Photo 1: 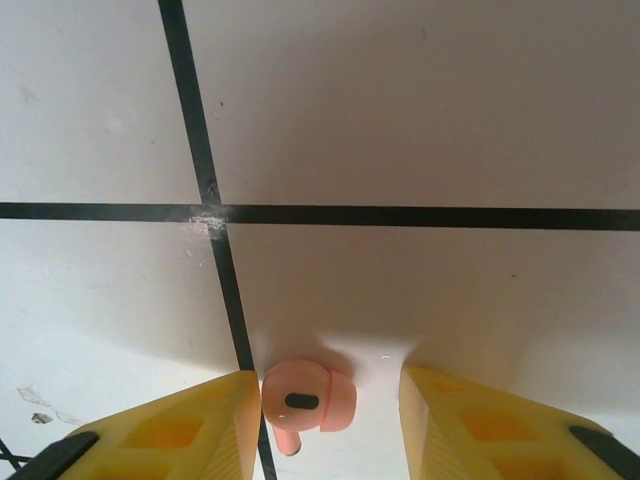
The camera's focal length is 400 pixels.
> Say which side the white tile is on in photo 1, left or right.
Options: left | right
left
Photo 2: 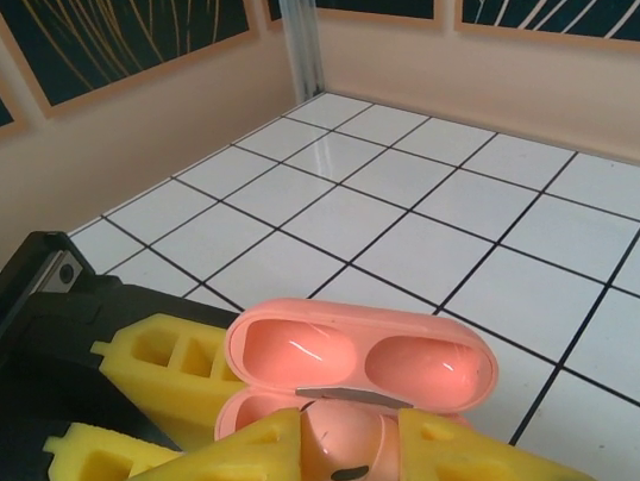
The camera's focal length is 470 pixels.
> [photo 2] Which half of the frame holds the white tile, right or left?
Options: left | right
right
